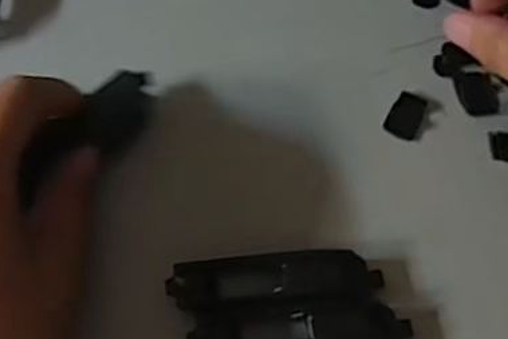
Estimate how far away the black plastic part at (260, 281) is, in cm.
26.7
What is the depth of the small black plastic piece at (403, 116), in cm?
30.5
